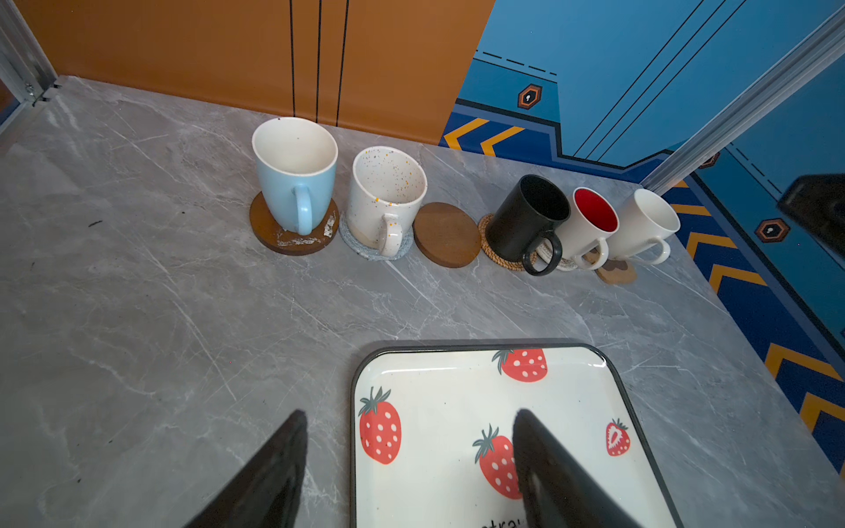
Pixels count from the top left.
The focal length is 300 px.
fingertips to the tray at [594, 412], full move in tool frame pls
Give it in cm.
right by 23.4 cm, down by 24.2 cm, forward by 18.9 cm
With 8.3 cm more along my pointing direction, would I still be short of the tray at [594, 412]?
yes
